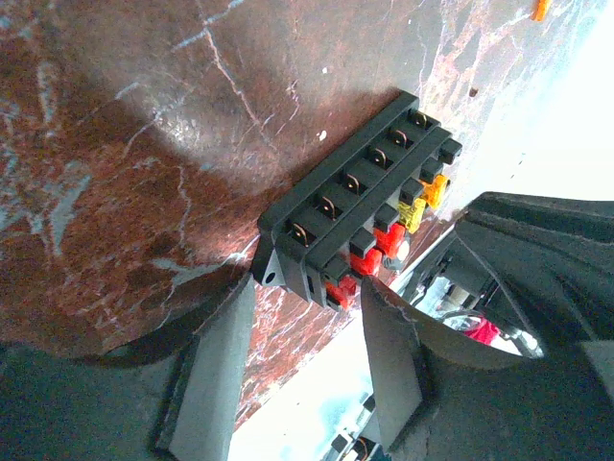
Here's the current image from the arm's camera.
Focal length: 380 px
Query: What's the depth to the point at <198, 441> (inches)? Round it.
Result: 3 inches
Query: What's the depth to the point at <237, 422> (inches)? Round it.
Result: 9 inches
Query: What's the depth to the point at <403, 213> (inches)? Round it.
Result: 6 inches
Query: What's the depth to the point at <179, 187> (inches)? Round it.
Result: 4 inches
Query: What's the depth to the point at <588, 288> (inches)? Round it.
Result: 5 inches
Query: What's the depth to the point at <420, 153> (inches)? Round it.
Result: 6 inches
Query: Could you estimate how far the point at <532, 154> is from the camera (inches)? Round it.
Result: 26 inches
Query: How far apart are the point at <237, 422> and the point at <198, 441> in real space, point to point (inches)? Round it.
Result: 7 inches
